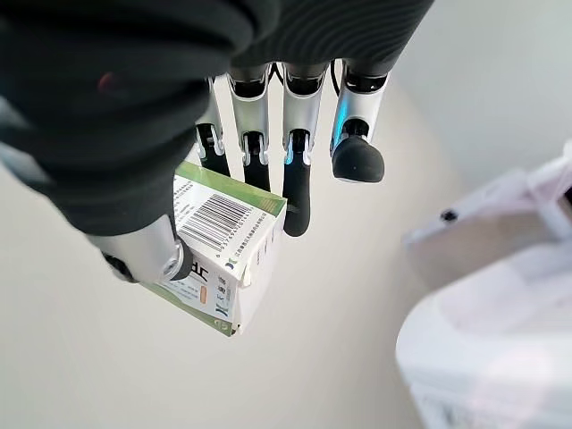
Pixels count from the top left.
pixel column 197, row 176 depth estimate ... 4.7 inches
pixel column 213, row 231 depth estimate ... 4.0 inches
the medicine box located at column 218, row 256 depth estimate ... 3.8 inches
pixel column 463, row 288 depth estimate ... 20.0 inches
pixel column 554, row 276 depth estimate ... 20.1 inches
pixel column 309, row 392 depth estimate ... 23.2 inches
